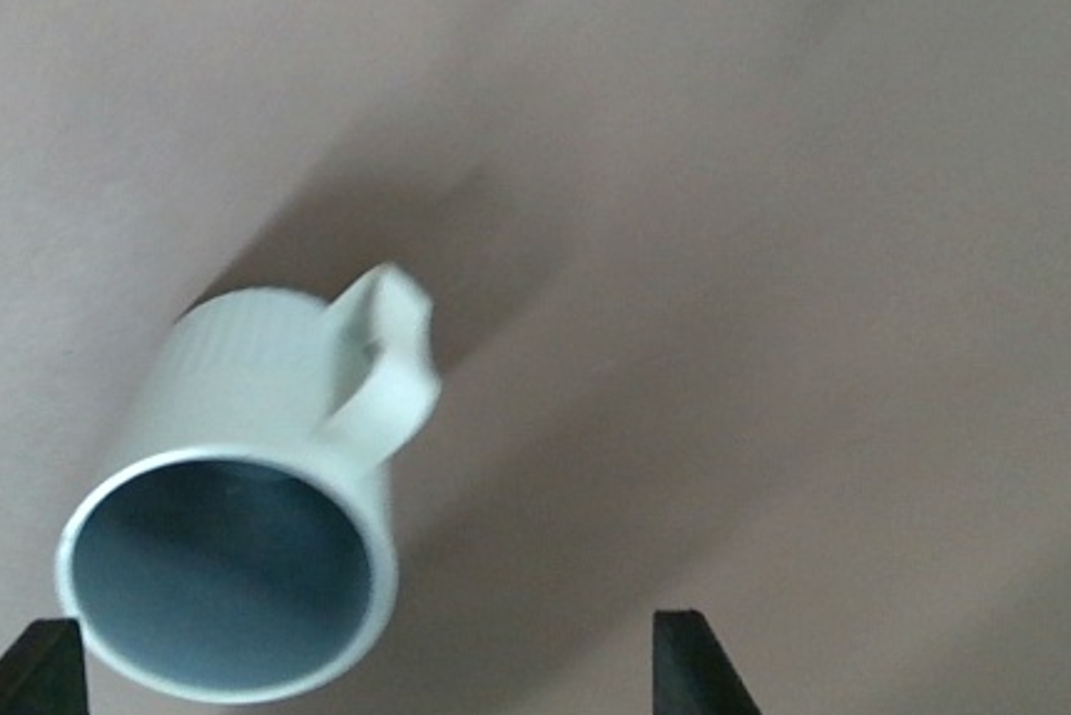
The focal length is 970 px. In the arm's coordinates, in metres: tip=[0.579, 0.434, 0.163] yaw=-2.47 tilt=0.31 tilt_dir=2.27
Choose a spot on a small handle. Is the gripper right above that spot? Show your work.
Small handle: pixel (387, 312)
Going straight down, the gripper lands at: (387, 394)
Error right in the image: about -0.001 m
Error up in the image: about 0.000 m
Image right, in the arm's axes = (cos(yaw), sin(yaw)) = (cos(-2.47), sin(-2.47)) = (-0.783, -0.622)
Image up, in the arm's axes = (-sin(yaw), cos(yaw)) = (0.622, -0.783)
Move = error right * image right + error up * image up = -0.001 * (-0.783, -0.622) + 0.000 * (0.622, -0.783) = (0.001, 0.001) m
Target = tip + move = (0.579, 0.434) + (0.001, 0.001) = (0.580, 0.435) m
Length of the move = sqrt(0.001^2 + 0.001^2) = 0.001 m
Lined up (within 0.02 m)? 0.001 < 0.02, so yes
